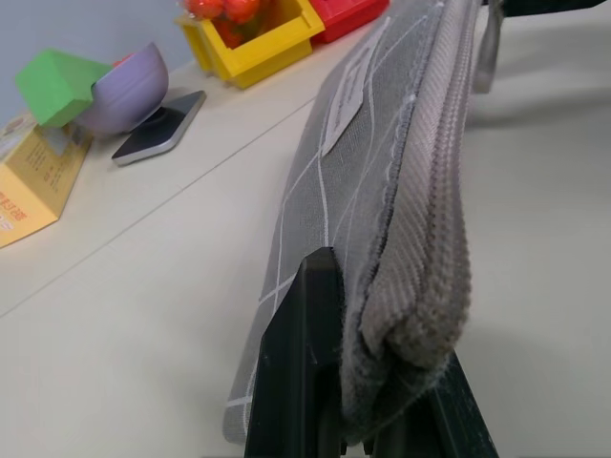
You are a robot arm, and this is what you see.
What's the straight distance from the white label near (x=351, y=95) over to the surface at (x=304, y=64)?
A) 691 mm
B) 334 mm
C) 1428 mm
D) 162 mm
B
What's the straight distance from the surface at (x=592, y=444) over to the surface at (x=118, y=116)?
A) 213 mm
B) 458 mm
B
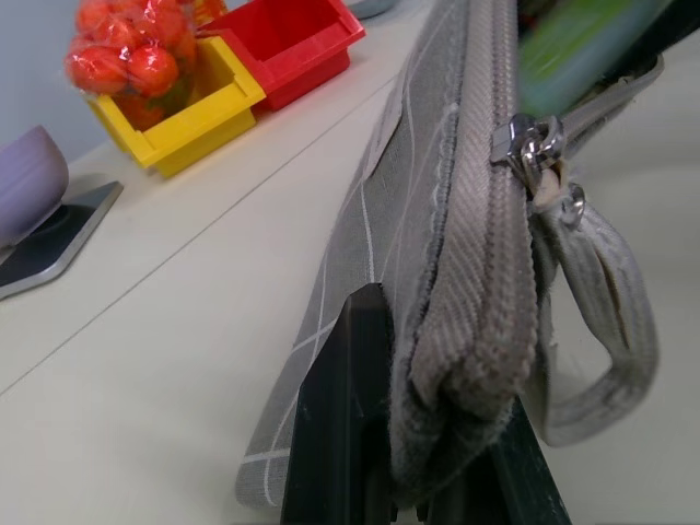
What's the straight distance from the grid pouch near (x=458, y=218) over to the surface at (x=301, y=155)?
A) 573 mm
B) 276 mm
B
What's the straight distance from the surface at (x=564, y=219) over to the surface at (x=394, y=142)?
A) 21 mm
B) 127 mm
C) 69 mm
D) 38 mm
C
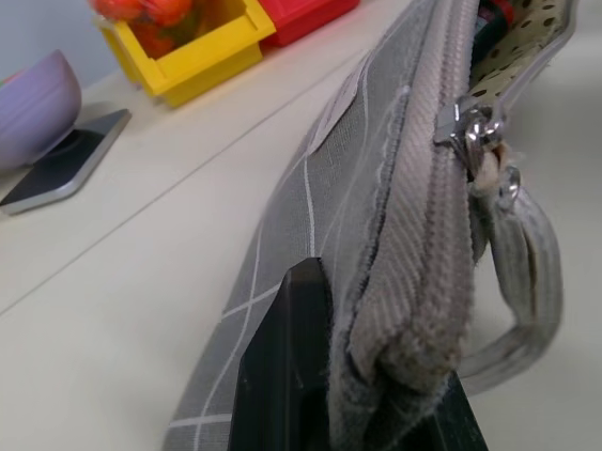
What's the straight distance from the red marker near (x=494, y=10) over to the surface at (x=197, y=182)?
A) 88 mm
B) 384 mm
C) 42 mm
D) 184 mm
D
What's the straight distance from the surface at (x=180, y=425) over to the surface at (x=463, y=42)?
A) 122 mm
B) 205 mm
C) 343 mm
A
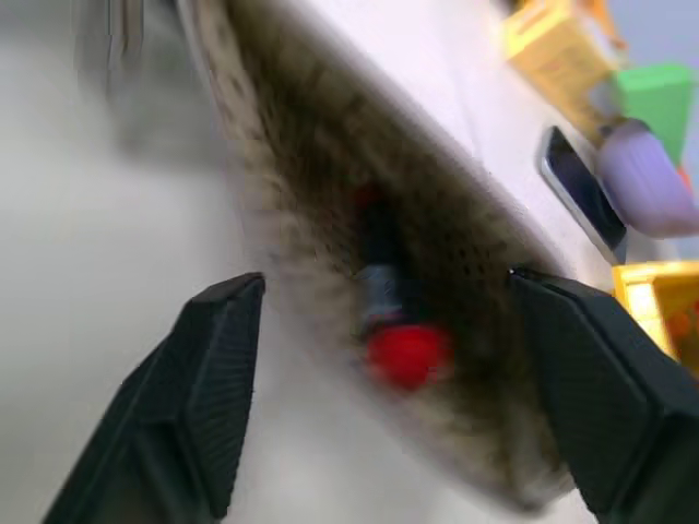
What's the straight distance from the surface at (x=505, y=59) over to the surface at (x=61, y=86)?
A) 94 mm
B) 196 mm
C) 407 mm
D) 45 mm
C
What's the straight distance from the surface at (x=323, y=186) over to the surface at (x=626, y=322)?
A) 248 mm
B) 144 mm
B
